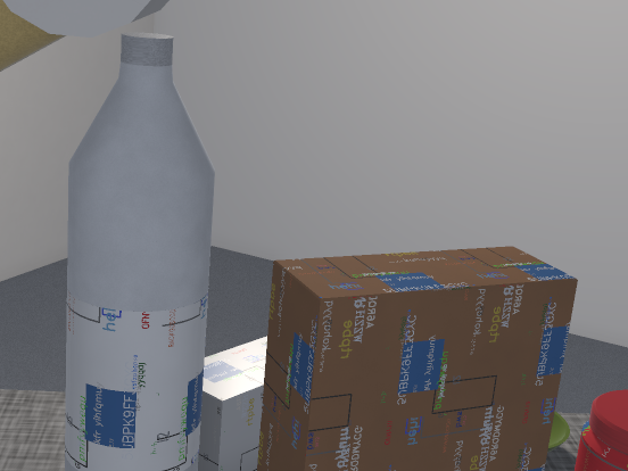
Q: The spot at x=511, y=436 and the spot at x=575, y=448: which is further from the camera? Tell me briefly.
A: The spot at x=575, y=448, I'd say.
Q: How far from the camera would you say the bottle at x=137, y=299 is? Tell me briefly.
A: 56.0 cm, roughly.
Q: What's the range from the camera to the spot at x=402, y=370? Tell me briefly.
A: Around 50.3 cm.
Q: what depth is the spot at x=163, y=118 at
Answer in a sentence.
A: Its depth is about 55.1 cm.
Q: If I drew a straight line from the spot at x=412, y=350 to the bottle at x=137, y=299, how long would it be? Tell me briefly.
A: roughly 16.7 cm
